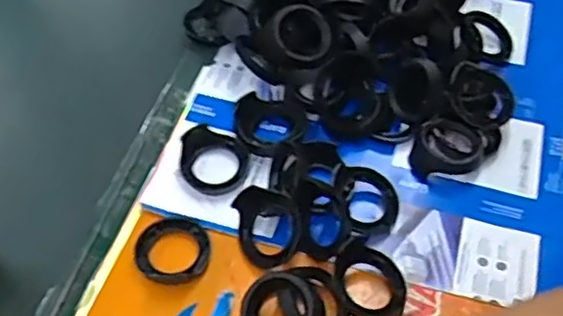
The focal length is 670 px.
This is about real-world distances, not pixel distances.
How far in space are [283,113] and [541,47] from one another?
0.949 feet

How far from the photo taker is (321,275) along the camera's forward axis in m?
0.515

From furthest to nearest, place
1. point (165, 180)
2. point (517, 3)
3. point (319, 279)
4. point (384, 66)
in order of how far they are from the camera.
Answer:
point (517, 3) > point (384, 66) > point (165, 180) > point (319, 279)

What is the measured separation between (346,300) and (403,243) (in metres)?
0.085

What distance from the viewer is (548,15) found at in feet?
2.412

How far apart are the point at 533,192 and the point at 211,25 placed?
358mm

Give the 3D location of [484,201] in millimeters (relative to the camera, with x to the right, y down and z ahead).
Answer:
(179, 38, 586)

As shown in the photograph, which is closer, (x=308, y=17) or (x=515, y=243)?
(x=515, y=243)

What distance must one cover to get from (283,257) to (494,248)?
0.583ft

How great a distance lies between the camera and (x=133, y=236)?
1.810 feet

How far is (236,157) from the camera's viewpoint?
1.993 ft

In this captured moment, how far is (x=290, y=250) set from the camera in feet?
1.736

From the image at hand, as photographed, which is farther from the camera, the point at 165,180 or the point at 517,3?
the point at 517,3

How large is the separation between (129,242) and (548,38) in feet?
1.586

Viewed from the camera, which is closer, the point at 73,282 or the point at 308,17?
the point at 73,282

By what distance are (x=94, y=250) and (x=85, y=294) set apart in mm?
41

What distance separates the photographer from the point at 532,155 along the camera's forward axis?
2.019ft

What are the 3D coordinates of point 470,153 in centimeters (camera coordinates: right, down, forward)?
(17.1, -0.4, 60.3)

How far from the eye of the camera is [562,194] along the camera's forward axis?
0.587m

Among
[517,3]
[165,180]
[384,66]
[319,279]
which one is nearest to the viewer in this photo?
[319,279]

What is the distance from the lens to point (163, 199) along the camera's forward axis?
581 millimetres

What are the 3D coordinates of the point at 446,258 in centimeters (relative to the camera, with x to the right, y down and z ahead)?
(13.6, 8.3, 54.9)

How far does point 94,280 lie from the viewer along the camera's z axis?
53.9cm
